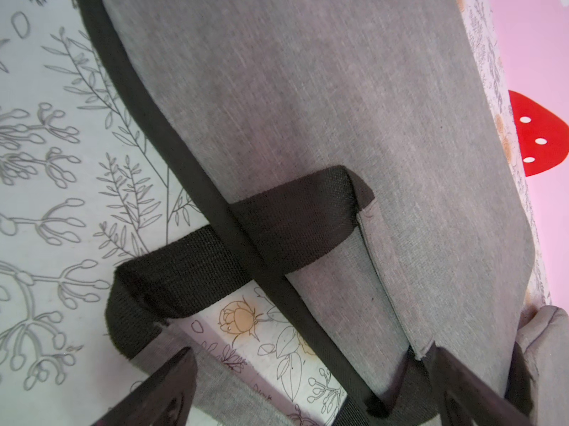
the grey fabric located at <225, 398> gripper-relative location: left by 4 cm, down by 4 cm and forward by 0 cm
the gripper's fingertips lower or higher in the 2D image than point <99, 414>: higher
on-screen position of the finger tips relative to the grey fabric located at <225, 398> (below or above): above
